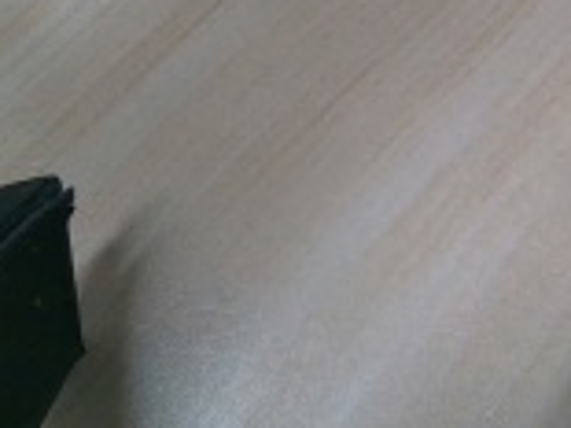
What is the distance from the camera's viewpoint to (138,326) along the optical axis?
4.05 inches

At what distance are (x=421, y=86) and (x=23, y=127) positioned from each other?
57mm

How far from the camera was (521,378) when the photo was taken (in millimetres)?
97

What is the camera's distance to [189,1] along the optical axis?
4.84 inches

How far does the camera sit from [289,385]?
99mm

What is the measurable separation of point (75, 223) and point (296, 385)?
3.7 cm

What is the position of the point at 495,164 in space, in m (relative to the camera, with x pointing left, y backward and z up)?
(-0.029, -0.109, 0.007)

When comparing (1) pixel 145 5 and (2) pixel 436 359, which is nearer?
(2) pixel 436 359

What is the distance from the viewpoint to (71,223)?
0.358 ft

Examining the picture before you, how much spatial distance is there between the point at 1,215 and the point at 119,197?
3.3 cm

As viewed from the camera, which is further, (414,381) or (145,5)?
(145,5)

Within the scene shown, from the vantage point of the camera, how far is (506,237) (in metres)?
0.10

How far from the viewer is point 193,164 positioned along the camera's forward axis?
11.2 cm

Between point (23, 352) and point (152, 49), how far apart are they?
0.06m

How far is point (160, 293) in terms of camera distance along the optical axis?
0.343ft

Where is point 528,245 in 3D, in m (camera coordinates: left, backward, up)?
(-0.032, -0.104, -0.004)

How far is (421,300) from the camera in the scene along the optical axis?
10.2 cm

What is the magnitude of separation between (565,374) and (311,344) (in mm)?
31

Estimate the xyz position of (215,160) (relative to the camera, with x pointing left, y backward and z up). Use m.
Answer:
(0.009, -0.112, 0.008)

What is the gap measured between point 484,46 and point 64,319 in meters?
0.07
